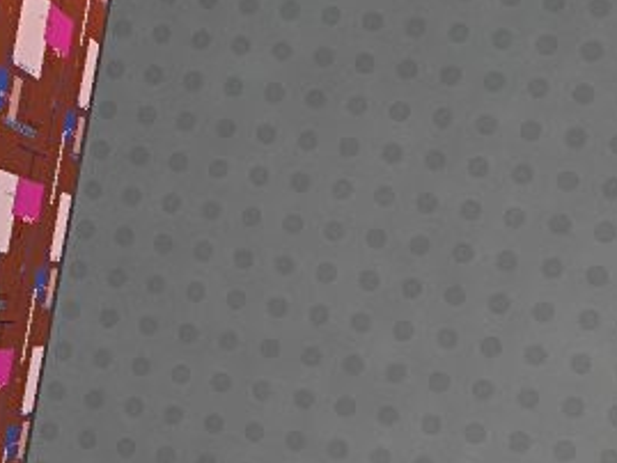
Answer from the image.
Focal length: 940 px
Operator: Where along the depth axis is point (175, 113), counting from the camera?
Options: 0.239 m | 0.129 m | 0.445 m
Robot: 0.239 m
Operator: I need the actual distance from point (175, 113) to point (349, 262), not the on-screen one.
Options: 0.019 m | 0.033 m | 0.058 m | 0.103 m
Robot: 0.058 m
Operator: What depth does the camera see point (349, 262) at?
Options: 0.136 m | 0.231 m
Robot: 0.231 m
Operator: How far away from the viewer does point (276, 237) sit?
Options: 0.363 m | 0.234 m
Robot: 0.234 m
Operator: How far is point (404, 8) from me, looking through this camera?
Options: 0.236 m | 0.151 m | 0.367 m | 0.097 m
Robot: 0.236 m
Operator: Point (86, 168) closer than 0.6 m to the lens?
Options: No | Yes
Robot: Yes
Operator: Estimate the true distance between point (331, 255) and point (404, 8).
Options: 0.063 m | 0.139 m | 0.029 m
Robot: 0.063 m
